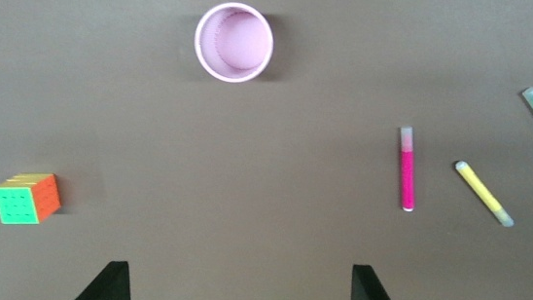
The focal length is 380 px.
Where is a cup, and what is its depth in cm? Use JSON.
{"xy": [234, 33], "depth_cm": 51.9}
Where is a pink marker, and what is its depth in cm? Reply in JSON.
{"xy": [405, 131], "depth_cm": 54.5}
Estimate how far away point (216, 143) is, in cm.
57.4
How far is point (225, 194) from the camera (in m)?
0.60
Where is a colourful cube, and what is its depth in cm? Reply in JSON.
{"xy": [26, 198], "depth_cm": 55.9}
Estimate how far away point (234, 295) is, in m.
0.65
